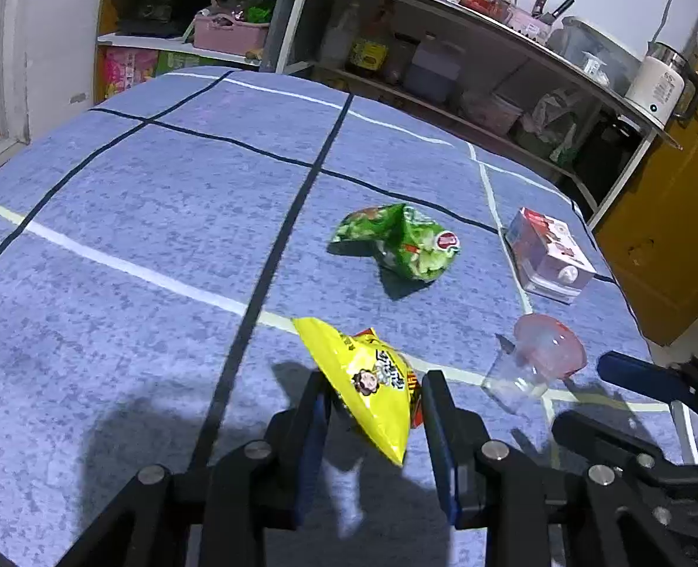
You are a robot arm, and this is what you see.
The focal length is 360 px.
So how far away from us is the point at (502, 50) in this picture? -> 98.8 centimetres
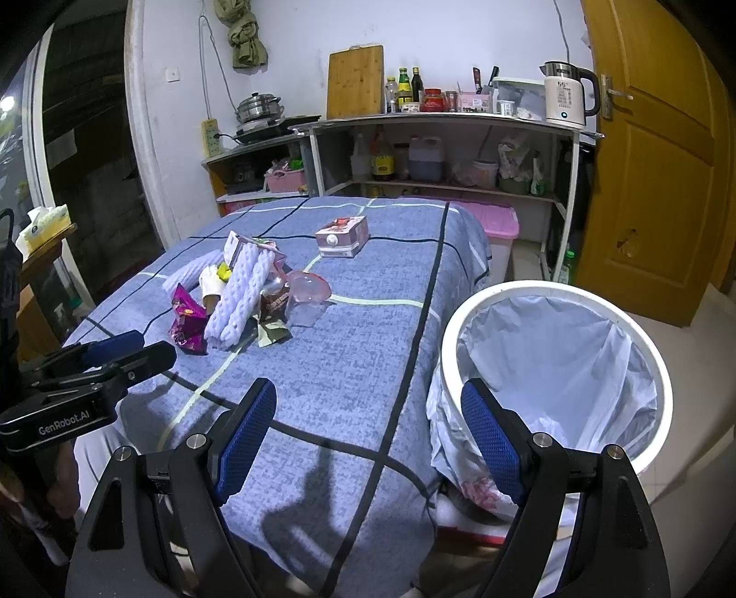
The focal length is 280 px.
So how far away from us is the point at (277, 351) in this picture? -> 24.2 centimetres
